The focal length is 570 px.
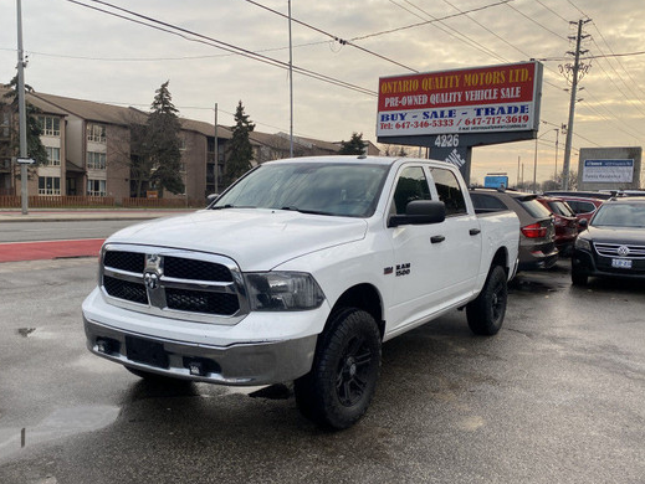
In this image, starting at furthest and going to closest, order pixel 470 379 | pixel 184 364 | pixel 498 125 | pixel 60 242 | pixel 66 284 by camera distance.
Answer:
pixel 498 125 > pixel 60 242 > pixel 66 284 > pixel 470 379 > pixel 184 364

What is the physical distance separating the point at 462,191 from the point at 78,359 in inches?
165

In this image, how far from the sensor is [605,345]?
6.58 metres

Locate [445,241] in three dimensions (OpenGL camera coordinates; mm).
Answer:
(1117, 3, -5248)

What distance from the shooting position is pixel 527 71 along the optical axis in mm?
18771

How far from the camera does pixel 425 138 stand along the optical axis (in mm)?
21583

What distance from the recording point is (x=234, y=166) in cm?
6600

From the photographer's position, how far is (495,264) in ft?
22.0

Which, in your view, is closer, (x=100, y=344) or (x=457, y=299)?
(x=100, y=344)

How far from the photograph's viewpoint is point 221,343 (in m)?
3.24

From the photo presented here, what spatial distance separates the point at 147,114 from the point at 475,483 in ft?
203

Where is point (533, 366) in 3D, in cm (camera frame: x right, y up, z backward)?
(206, -122, -562)

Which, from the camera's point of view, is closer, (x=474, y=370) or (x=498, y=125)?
(x=474, y=370)

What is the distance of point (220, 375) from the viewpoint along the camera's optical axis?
327 cm

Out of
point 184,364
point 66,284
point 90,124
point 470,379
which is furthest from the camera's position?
point 90,124

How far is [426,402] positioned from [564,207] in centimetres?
1139

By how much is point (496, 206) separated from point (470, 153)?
10731 millimetres

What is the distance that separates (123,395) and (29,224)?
2240 centimetres

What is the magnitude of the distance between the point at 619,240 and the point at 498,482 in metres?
8.26

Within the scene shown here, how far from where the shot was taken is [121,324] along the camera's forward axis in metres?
3.60

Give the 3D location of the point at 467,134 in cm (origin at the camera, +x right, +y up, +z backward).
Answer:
(508, 375, -2035)

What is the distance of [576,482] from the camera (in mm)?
3310

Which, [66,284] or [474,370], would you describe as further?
[66,284]
